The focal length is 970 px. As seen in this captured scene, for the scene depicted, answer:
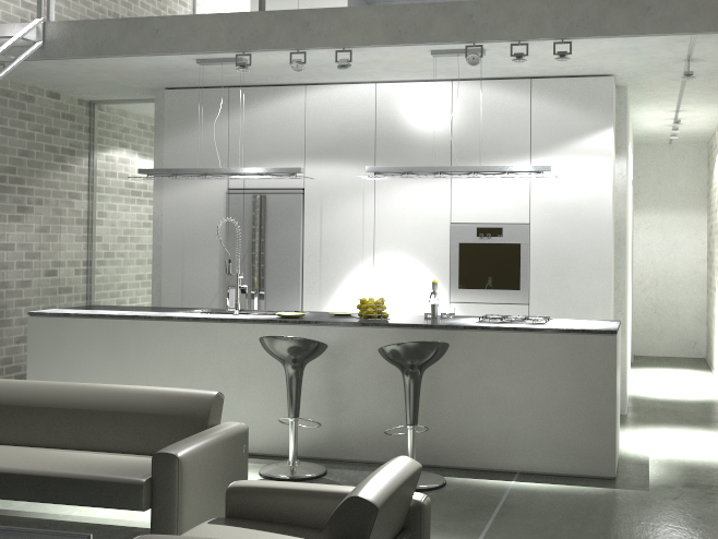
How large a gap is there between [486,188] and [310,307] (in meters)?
1.94

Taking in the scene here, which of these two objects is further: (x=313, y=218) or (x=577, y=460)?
(x=313, y=218)

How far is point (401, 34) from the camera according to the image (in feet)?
23.2

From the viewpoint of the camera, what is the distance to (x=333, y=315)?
7360 mm

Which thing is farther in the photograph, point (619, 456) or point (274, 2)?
point (274, 2)

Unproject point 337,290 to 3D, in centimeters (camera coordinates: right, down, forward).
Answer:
(-19, 19, 882)

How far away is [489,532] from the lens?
5.16m

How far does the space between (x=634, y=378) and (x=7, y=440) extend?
303 inches

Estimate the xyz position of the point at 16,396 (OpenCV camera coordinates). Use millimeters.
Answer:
(-1932, 716, 5622)

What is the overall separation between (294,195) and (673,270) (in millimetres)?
6768

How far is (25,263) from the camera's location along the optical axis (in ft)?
30.5

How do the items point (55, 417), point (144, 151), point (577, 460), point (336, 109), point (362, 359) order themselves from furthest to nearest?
point (144, 151) > point (336, 109) > point (362, 359) > point (577, 460) > point (55, 417)

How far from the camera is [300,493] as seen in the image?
12.8 feet

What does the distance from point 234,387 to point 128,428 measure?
1741mm

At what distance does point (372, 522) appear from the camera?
315cm

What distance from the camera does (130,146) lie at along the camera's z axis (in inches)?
399

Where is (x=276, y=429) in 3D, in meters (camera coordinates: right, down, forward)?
(-0.58, 1.13, 6.98)

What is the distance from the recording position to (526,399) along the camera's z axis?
21.2 feet

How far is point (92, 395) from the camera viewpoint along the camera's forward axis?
5504 mm

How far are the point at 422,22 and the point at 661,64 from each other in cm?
207

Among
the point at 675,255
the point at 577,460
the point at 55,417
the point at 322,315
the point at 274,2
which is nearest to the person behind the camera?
the point at 55,417

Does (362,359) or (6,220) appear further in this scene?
(6,220)

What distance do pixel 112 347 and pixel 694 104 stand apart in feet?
20.3
